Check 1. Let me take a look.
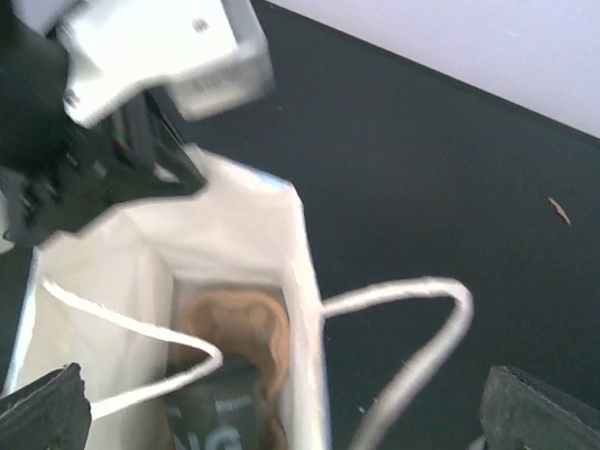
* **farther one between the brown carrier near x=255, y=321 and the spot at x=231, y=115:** the spot at x=231, y=115
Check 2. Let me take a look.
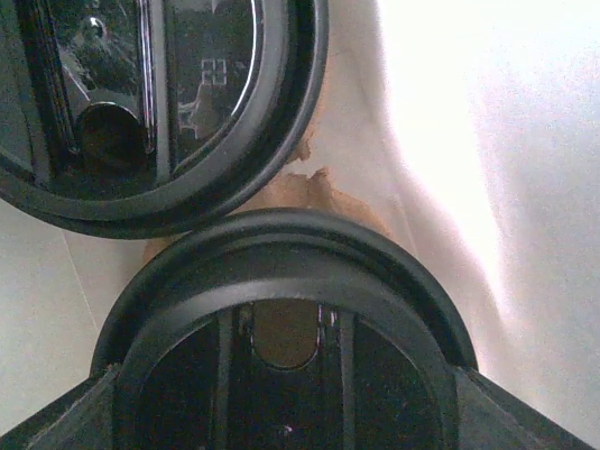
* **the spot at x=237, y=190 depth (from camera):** 11.1 cm
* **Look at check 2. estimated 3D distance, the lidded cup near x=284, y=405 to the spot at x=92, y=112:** 8.3 cm
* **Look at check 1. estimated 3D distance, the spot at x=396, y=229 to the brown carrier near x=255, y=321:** 22.1 cm
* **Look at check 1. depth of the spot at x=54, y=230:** 17.7 cm
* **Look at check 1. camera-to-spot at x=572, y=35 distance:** 57.4 cm
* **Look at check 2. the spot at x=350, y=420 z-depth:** 8.9 cm
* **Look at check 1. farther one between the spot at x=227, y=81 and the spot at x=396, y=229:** the spot at x=396, y=229
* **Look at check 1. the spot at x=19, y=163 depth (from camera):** 16.8 cm
